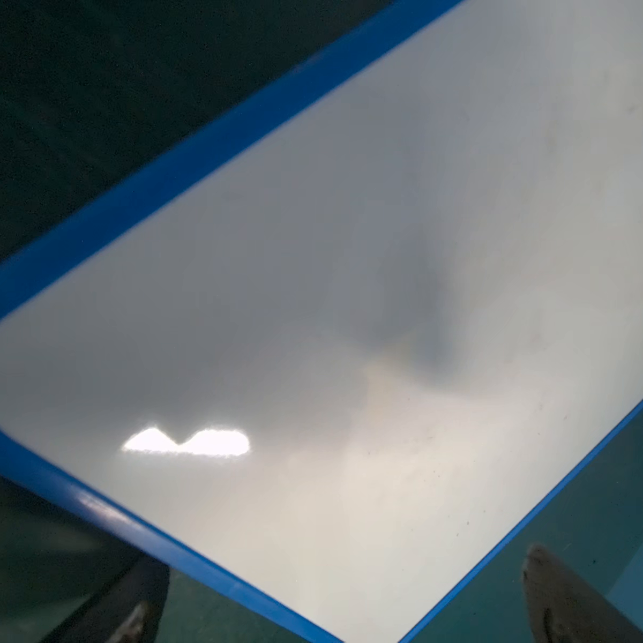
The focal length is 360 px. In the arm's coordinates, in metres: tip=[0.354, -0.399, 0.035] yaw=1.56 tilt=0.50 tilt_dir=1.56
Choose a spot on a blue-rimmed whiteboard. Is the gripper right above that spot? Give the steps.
Blue-rimmed whiteboard: pixel (305, 363)
Where the gripper would land: (313, 483)
Gap right in the image ≈ 0.000 m
Gap up in the image ≈ 0.041 m
Image right, in the arm's axes = (cos(yaw), sin(yaw)) = (cos(1.56), sin(1.56)) = (0.011, 1.000)
Image up, in the arm's axes = (-sin(yaw), cos(yaw)) = (-1.000, 0.011)
Move = gap right × image right + gap up × image up = 0.000 × (0.011, 1.000) + 0.041 × (-1.000, 0.011) = (-0.041, 0.000) m
New position = tip + move = (0.354, -0.399) + (-0.041, 0.000) = (0.313, -0.399) m
Distance to move = √((-0.041)² + 0.000²) = 0.041 m
Lined up (within 0.02 m)? 0.041 ≥ 0.02, so no
